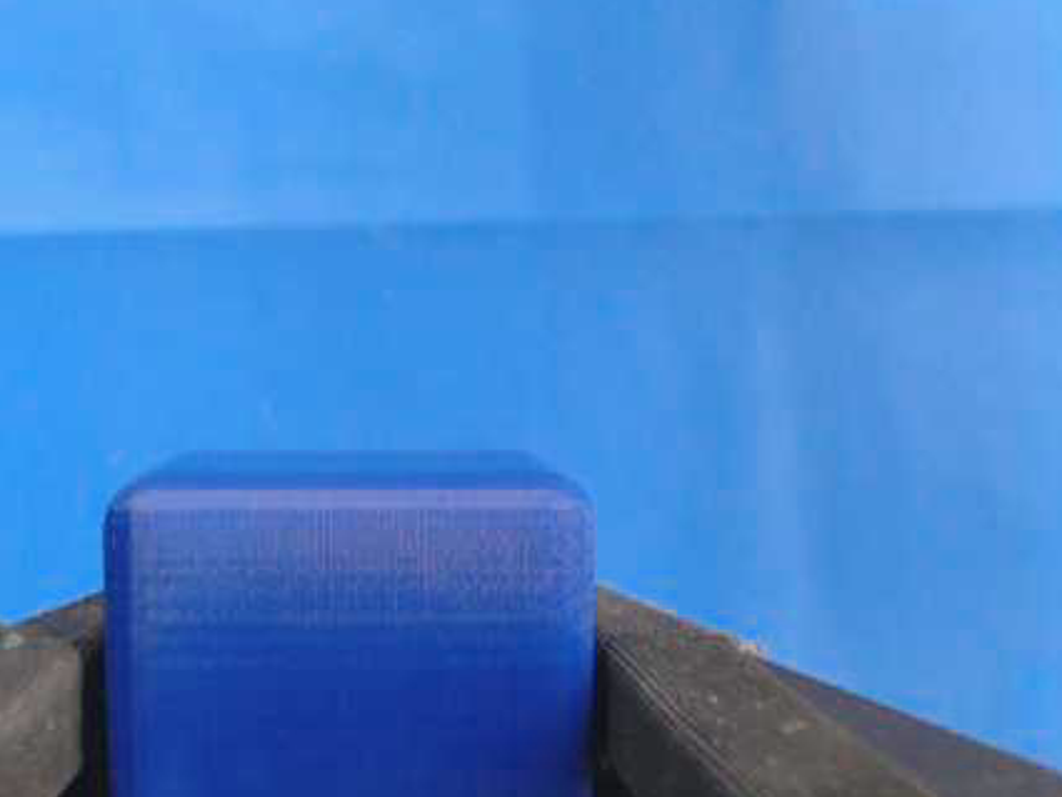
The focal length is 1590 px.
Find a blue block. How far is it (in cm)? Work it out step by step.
Position in the image: (351, 695)
Endpoints: (106, 699), (593, 699)
Size in the image = 593 - 106 = 487 px
True size ≈ 4.2 cm
Depth = focal length × true size / size in the image = 1590 × 4.2 / 487 = 13.7 cm
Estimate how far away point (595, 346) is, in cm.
35.1
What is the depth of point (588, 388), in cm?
35.1
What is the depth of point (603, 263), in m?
0.352
